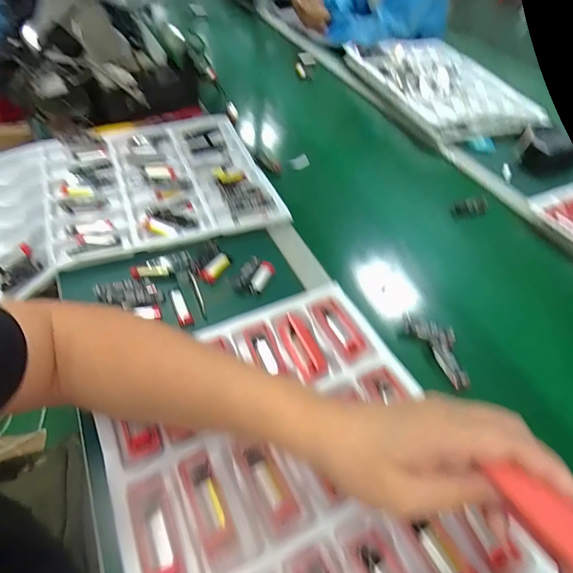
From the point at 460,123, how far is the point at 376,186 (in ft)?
1.123

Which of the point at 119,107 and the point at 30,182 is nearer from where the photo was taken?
the point at 30,182

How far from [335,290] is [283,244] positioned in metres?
0.141

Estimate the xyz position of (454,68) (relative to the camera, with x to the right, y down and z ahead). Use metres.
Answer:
(0.452, -0.586, 1.063)

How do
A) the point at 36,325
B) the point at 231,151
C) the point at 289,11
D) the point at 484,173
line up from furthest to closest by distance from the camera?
1. the point at 289,11
2. the point at 484,173
3. the point at 231,151
4. the point at 36,325

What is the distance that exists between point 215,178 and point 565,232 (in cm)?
59.6

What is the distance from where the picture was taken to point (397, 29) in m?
1.398

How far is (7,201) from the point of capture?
64.0 centimetres

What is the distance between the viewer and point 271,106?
5.274 feet

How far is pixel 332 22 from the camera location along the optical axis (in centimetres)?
133.0

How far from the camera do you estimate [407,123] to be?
0.966 m

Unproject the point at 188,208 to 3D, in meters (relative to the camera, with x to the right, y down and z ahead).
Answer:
(-0.150, -0.120, 0.608)

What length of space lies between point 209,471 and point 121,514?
78 millimetres

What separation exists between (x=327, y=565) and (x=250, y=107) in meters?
1.613

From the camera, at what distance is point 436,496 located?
231mm

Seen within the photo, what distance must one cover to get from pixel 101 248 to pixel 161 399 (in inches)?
12.33

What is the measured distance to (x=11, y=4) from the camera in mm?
1320

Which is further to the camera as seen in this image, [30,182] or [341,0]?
[341,0]

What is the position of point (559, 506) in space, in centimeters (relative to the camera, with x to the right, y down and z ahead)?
(14.3, 11.5, 20.7)

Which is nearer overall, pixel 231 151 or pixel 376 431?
pixel 376 431

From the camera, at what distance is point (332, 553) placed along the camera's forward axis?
328mm

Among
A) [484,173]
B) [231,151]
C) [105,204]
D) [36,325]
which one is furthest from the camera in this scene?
[484,173]

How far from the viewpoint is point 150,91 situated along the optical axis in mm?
788
